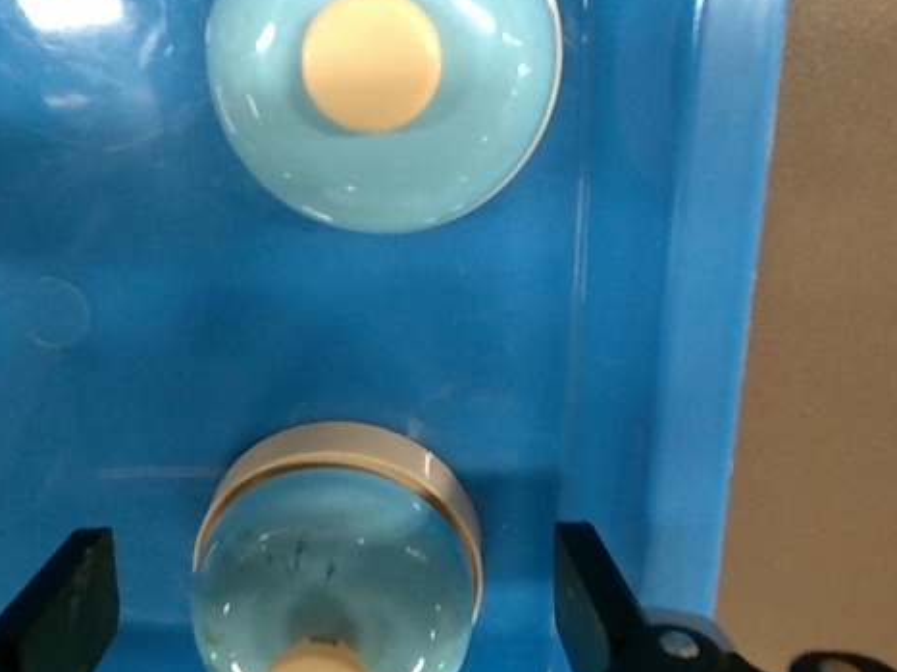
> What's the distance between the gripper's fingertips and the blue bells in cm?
~11.0 cm.
